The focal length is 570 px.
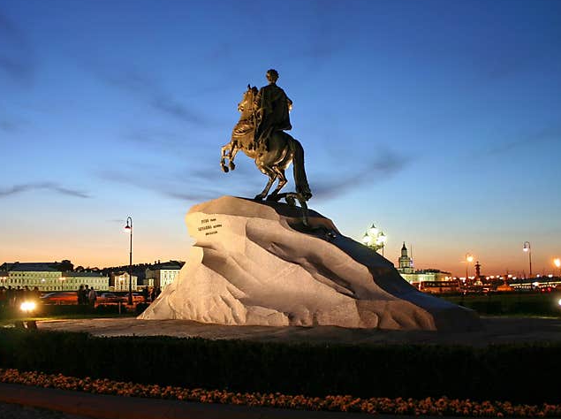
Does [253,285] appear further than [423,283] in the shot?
No

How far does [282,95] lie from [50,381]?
35.7 ft

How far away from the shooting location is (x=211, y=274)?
16035 mm

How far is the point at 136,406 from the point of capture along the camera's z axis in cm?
709

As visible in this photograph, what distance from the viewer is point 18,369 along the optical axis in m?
9.92

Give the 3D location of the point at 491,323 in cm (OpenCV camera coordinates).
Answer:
(590, 321, 1598)

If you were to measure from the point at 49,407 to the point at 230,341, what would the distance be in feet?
8.56

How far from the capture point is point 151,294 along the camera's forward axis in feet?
127

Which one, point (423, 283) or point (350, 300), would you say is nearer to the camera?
point (350, 300)

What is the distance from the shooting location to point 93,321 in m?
18.6

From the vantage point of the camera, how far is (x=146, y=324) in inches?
608

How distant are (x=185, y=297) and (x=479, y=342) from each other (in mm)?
8552

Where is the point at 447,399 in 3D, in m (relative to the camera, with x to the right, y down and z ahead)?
(2.08, 2.37, 7.08)

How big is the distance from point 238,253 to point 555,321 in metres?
10.6

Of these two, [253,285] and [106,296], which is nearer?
[253,285]

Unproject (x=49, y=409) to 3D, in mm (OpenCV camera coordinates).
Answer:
(-3126, 2712, 7560)

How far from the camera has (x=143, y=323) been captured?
1573 centimetres

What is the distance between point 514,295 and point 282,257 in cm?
4159

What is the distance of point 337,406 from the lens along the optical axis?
7033 mm

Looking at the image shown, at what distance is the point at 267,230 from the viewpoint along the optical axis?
16.2 metres

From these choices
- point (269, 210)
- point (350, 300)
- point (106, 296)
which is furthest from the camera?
point (106, 296)

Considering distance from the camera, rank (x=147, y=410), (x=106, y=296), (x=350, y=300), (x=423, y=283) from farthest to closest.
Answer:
(x=423, y=283) → (x=106, y=296) → (x=350, y=300) → (x=147, y=410)

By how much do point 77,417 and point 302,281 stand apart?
8.05 metres
